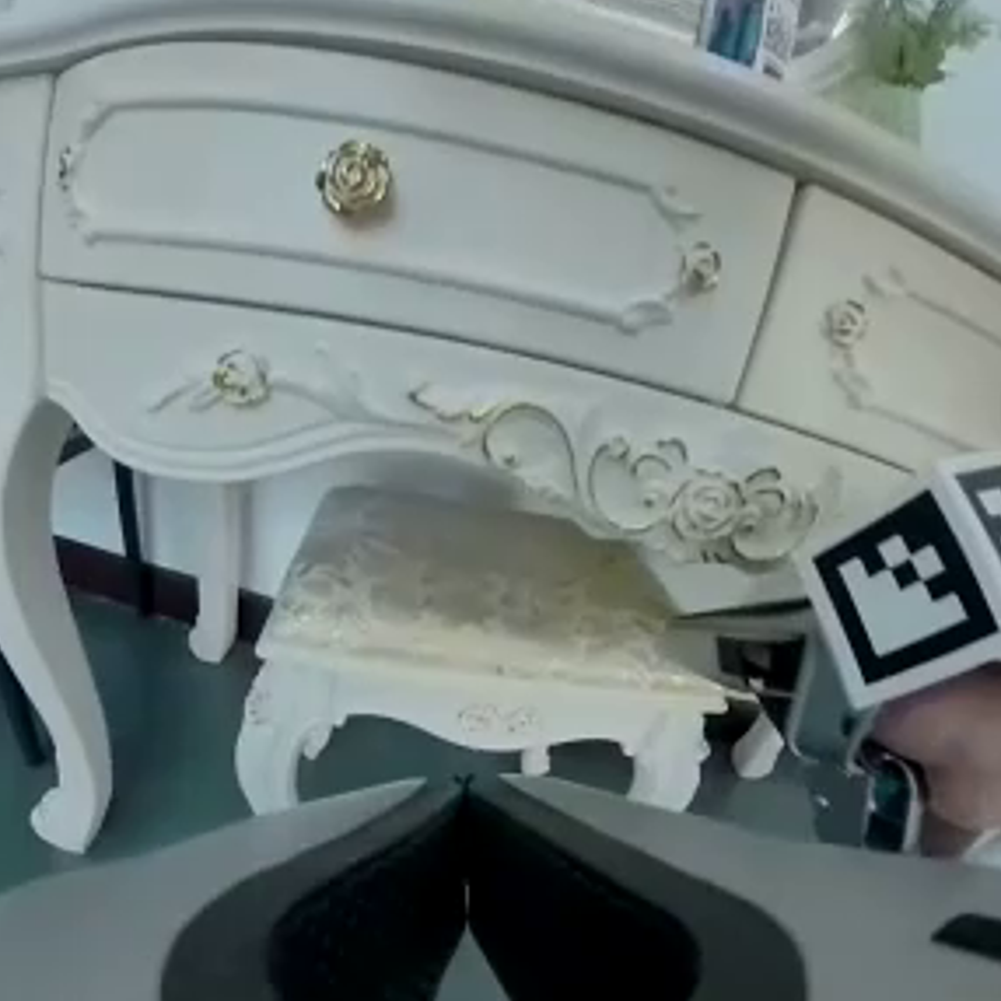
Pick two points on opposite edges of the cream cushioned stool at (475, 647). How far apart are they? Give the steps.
Actual size ≈ 29.7 cm
Endpoints: (259, 649), (665, 646)
Size in pixels = √((665 - 259)² + (649 - 646)²) = 406 px
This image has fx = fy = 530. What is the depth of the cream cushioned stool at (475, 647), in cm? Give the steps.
Distance = focal length · actual size / size in pixels = 530 · 29.7 / 406 = 38.8 cm
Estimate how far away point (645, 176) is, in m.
0.211
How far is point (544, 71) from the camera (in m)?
0.189
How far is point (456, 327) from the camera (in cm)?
24.4
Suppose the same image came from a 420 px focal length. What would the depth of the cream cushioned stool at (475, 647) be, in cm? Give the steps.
Distance = focal length · actual size / size in pixels = 420 · 29.7 / 406 = 30.7 cm
